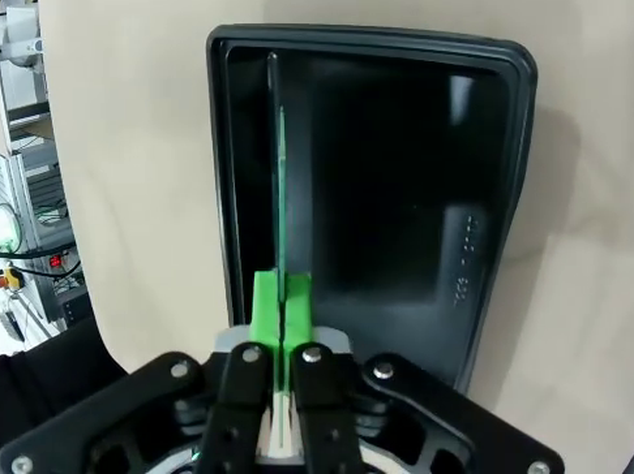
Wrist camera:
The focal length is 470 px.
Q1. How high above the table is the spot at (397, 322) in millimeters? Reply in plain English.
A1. Its height is 17 mm.

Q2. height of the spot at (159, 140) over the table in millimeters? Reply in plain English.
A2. It's 0 mm up.

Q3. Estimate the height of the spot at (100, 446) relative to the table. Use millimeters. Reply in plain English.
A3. Its height is 148 mm.

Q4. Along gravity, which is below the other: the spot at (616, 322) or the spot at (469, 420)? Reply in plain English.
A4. The spot at (616, 322) is lower.

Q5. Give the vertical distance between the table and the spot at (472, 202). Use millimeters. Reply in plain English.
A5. It's 21 mm up.

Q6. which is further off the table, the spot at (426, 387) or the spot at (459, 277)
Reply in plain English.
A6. It's the spot at (426, 387).

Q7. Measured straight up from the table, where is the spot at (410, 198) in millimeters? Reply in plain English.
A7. Its height is 19 mm.

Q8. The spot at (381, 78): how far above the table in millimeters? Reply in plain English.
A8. Its height is 20 mm.

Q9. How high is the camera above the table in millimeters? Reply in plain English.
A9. It's 163 mm up.

